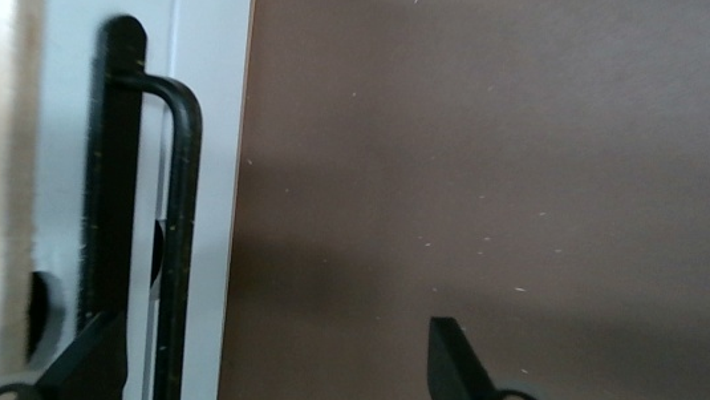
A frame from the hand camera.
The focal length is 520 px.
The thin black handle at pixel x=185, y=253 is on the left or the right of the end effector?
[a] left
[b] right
[a]
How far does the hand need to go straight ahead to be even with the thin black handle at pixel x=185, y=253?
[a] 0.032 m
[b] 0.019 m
[a]
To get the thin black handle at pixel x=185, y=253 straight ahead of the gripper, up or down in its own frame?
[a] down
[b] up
[b]
